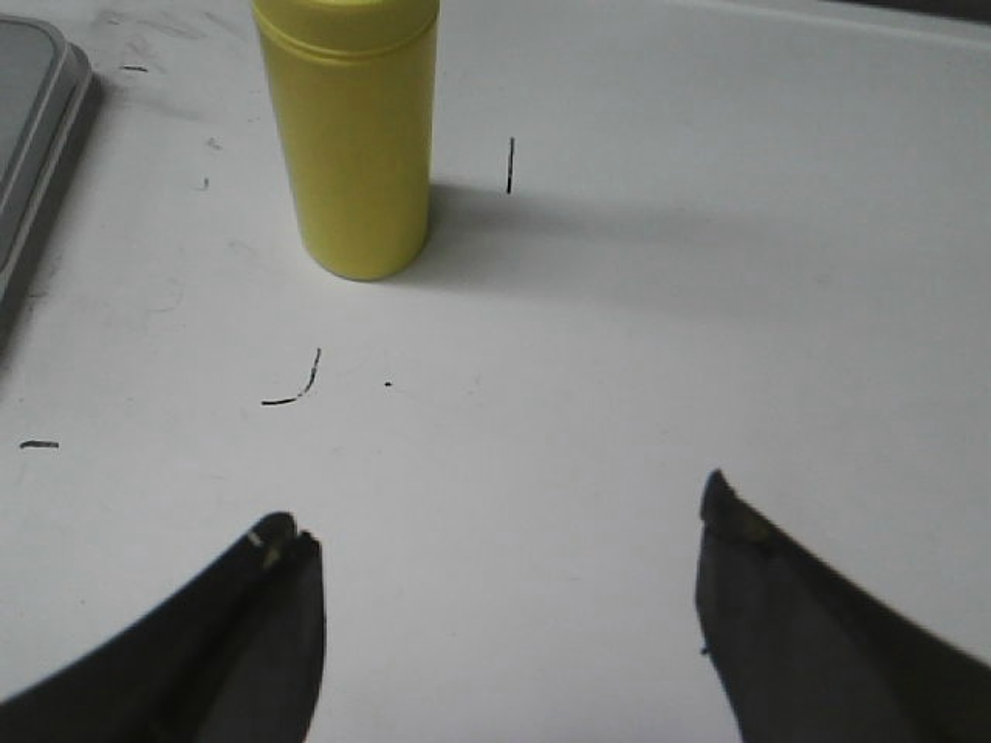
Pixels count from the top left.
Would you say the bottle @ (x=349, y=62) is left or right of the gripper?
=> Left, no doubt.
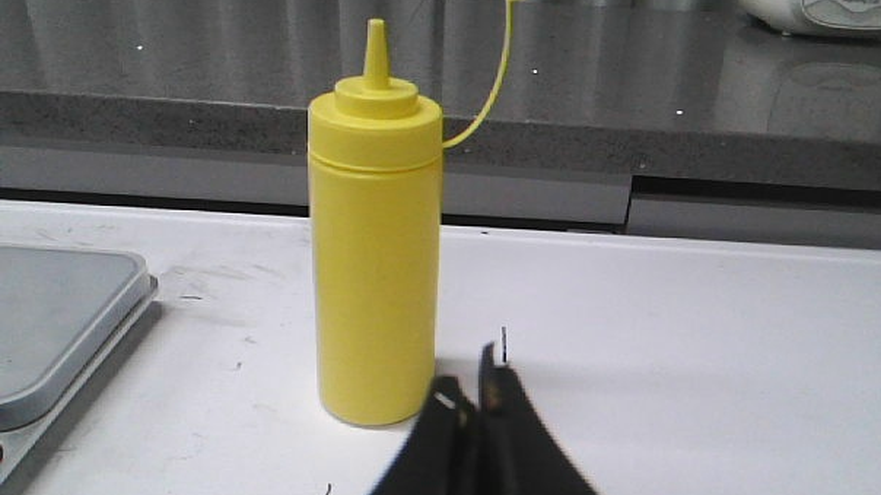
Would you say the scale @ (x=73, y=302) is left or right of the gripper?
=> Left, no doubt.
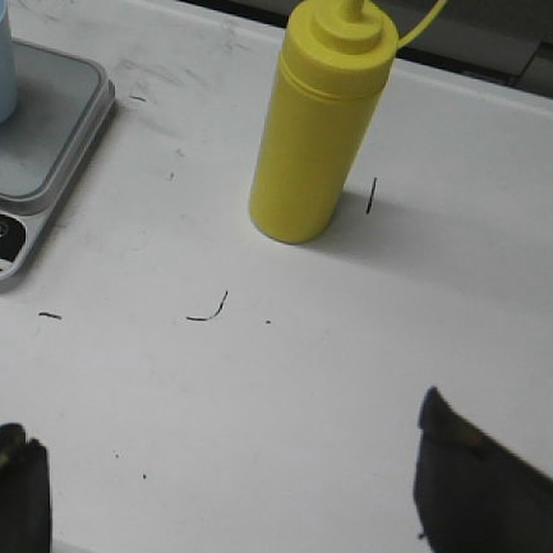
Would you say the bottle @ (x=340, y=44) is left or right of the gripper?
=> Right, no doubt.
